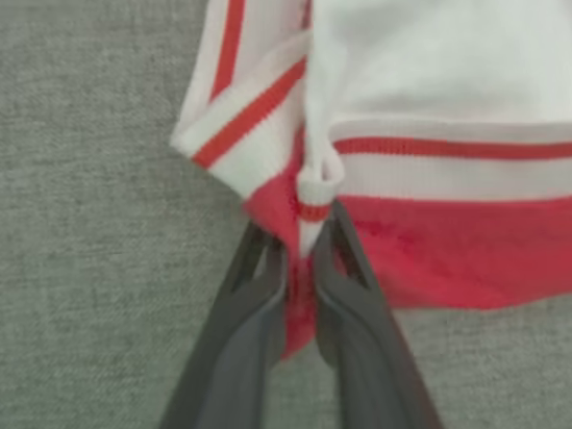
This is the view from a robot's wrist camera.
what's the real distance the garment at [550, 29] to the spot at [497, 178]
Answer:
Best guess: 37 millimeters.
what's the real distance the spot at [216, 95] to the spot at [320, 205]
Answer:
Best guess: 36 millimeters.
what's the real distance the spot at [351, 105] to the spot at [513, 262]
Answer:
Best guess: 50 millimeters.
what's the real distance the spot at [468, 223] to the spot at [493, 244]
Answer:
Best guess: 8 millimeters.
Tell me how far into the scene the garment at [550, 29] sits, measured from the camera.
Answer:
Somewhere near 112 millimeters.
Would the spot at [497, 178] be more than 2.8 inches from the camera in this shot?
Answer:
Yes
